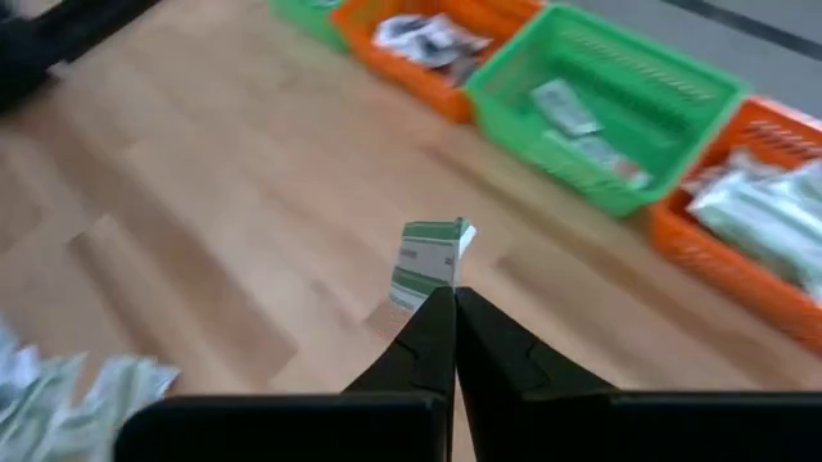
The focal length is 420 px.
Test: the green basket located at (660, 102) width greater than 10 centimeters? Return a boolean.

true

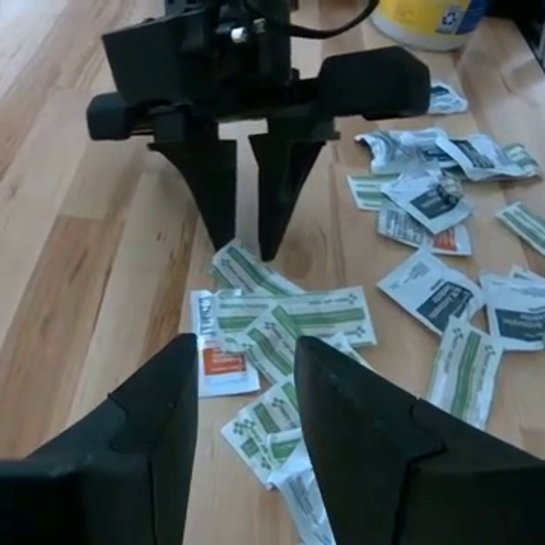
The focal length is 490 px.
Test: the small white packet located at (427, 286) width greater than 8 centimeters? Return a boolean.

false

